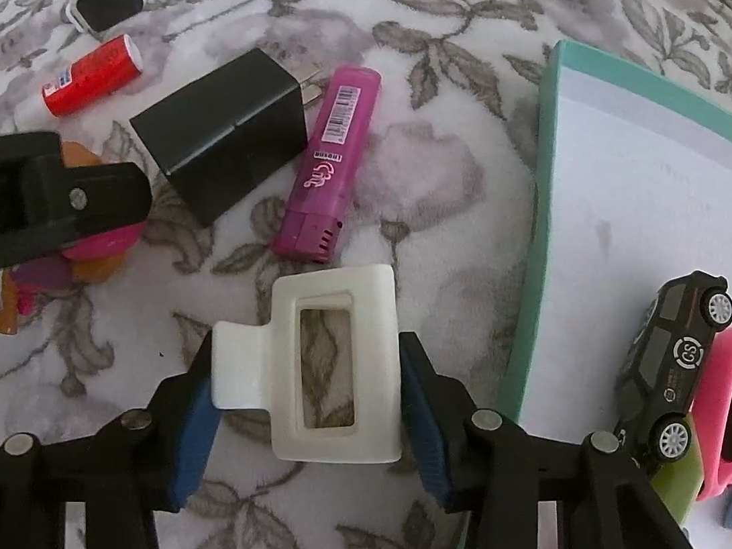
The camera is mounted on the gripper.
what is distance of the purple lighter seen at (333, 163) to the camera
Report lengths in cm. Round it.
~14 centimeters
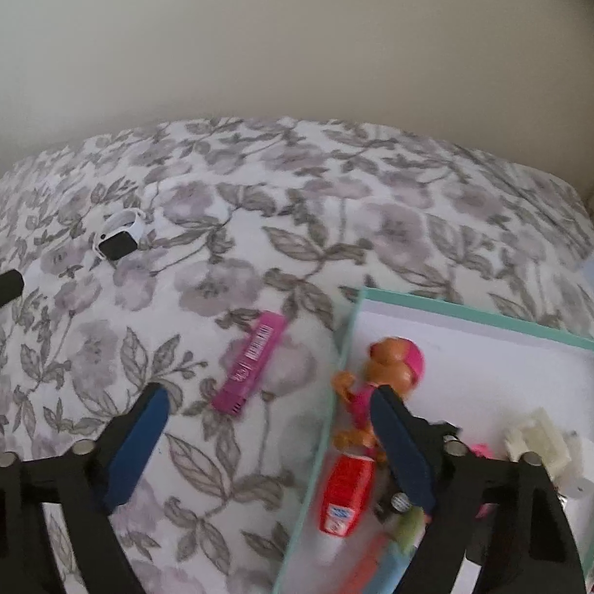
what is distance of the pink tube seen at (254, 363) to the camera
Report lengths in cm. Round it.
~21 centimeters
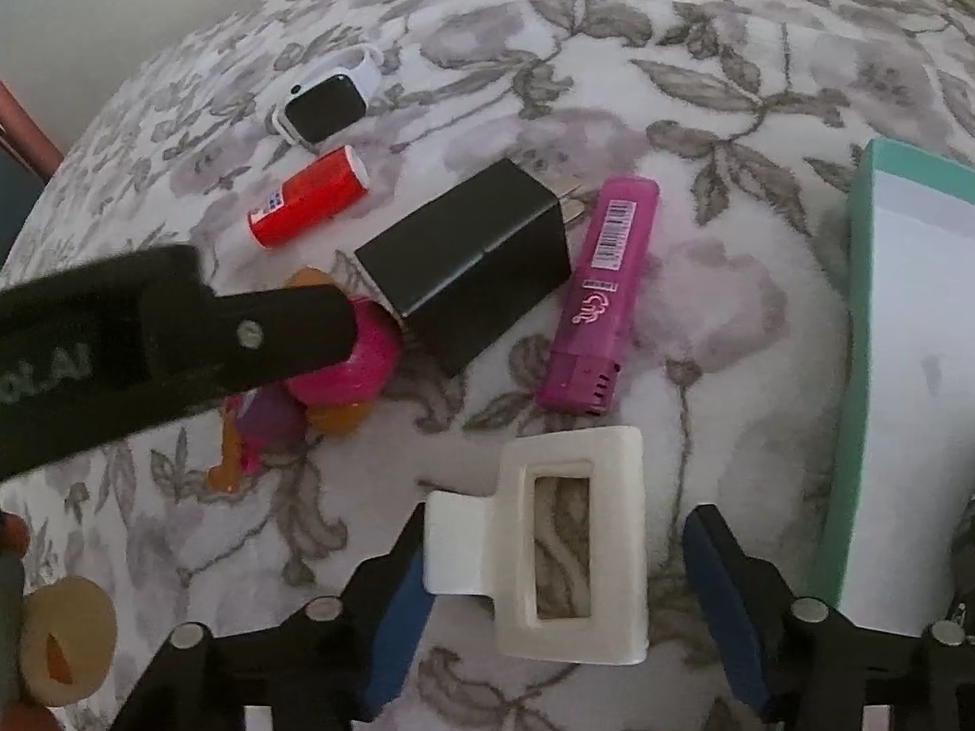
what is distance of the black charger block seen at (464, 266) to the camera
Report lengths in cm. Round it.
~12 centimeters
